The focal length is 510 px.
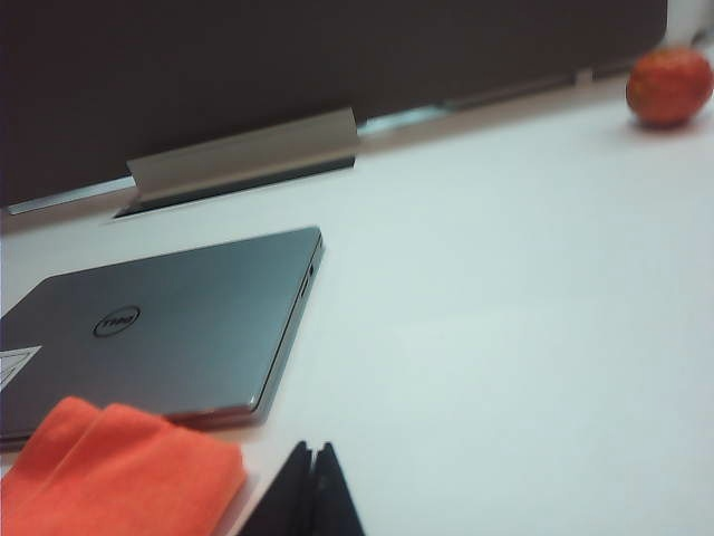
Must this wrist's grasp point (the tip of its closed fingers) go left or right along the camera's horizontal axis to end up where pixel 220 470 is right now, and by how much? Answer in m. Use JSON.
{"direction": "left", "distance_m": 0.063}

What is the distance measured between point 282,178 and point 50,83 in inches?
15.68

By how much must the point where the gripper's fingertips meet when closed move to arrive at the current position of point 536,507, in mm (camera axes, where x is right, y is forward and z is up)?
(85, 128, -69)

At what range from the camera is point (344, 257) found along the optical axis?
0.464 meters

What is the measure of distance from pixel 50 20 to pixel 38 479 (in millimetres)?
676

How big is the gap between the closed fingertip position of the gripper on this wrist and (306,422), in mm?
217

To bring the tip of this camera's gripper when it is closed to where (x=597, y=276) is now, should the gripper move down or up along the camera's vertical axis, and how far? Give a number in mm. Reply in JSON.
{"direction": "up", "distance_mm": 30}

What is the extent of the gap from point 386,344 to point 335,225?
216 millimetres

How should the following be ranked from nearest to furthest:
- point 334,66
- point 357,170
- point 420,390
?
point 420,390
point 357,170
point 334,66

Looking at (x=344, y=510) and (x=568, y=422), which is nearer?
(x=344, y=510)

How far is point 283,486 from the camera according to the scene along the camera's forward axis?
8.5cm

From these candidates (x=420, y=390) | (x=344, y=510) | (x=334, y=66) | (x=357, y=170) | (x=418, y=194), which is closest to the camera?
(x=344, y=510)

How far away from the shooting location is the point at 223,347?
14.13 inches

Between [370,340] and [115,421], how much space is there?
0.543ft

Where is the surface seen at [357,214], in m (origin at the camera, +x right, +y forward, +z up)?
(-0.006, 0.537, 0.055)

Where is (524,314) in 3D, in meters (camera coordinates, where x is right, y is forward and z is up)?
(0.106, 0.333, -0.031)

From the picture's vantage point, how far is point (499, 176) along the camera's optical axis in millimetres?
527

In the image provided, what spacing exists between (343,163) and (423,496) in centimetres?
52.0

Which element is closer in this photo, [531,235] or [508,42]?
[531,235]

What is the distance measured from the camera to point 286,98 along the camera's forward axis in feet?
2.473

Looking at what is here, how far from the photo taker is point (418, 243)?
0.450 m

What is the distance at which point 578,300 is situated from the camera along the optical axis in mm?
331

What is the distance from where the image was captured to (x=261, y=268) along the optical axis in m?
0.446

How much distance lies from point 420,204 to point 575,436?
1.016 feet

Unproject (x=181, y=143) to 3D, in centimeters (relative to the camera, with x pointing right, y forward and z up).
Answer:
(-29.1, 81.3, 19.6)

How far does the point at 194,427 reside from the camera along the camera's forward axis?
0.316m
